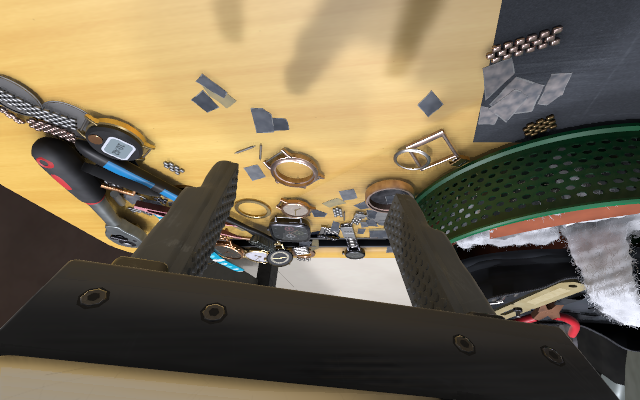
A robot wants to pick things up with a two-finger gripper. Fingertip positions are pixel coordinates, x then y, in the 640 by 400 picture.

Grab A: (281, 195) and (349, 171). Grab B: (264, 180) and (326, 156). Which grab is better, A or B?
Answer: B

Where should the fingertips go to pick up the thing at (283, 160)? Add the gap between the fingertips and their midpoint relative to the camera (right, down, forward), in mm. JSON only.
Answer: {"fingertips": [[258, 179], [331, 154]], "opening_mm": 73, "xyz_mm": [-22, -26, 249]}

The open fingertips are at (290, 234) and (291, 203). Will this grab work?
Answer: No

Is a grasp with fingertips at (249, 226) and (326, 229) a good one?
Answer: No

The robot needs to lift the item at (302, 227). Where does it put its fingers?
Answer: [[257, 217], [324, 223]]

